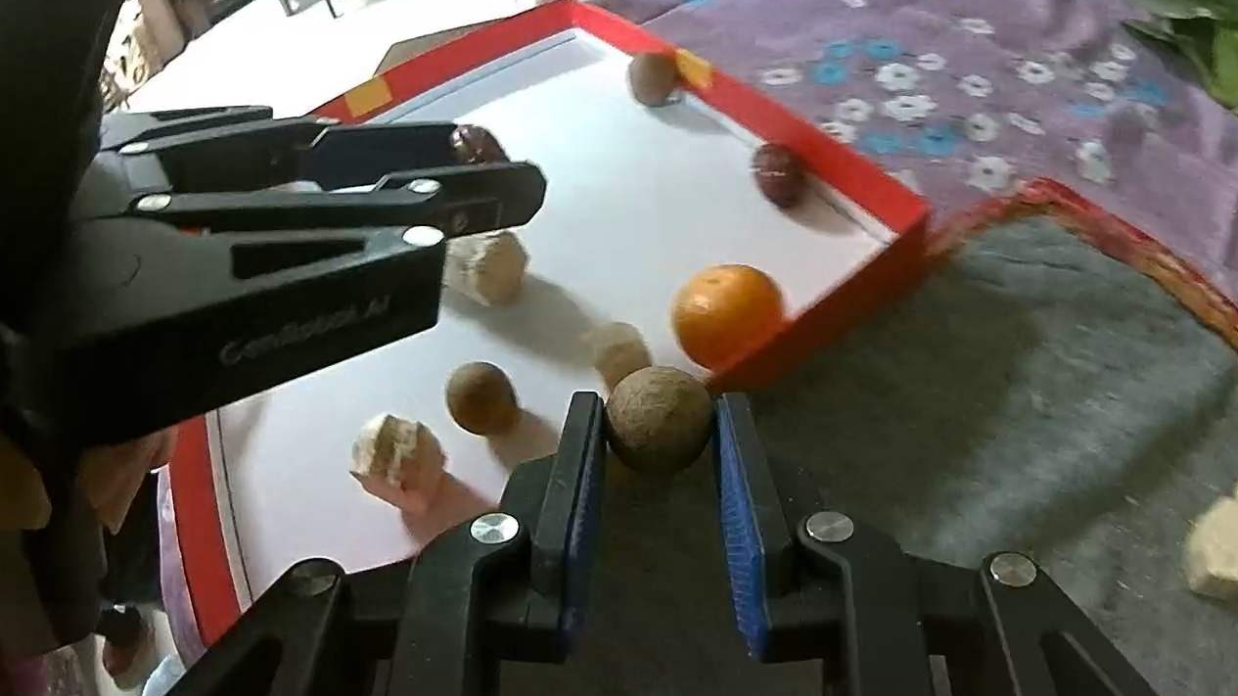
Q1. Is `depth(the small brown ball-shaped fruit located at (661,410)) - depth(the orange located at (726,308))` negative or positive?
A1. negative

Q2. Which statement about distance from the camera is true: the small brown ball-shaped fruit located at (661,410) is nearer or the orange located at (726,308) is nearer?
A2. the small brown ball-shaped fruit is nearer

